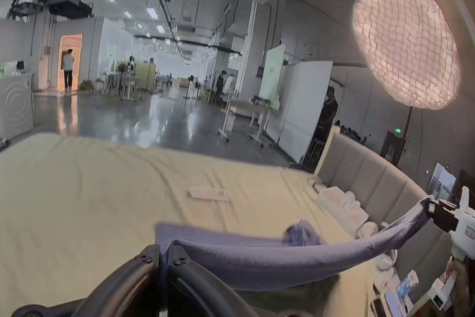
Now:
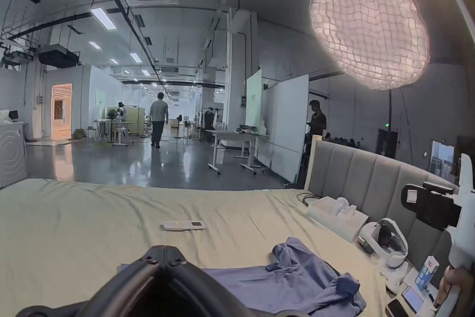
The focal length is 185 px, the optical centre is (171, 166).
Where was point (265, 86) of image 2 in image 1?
[285, 62]
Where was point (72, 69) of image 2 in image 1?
[83, 20]
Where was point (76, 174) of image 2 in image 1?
[81, 127]
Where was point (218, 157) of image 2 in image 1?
[228, 124]
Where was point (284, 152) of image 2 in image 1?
[295, 131]
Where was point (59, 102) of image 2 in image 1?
[67, 52]
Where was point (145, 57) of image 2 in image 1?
[162, 13]
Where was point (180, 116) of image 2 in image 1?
[191, 77]
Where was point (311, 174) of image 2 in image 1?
[322, 162]
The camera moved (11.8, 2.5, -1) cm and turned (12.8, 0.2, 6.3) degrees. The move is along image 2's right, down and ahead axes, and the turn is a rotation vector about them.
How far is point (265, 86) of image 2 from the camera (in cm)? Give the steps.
Same point in image 1: (285, 62)
Lens distortion: too large to triangulate
Depth by eye ≈ 393.0 cm
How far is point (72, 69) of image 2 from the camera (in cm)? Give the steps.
Same point in image 1: (83, 20)
Lens distortion: too large to triangulate
Depth by eye ≈ 607.9 cm
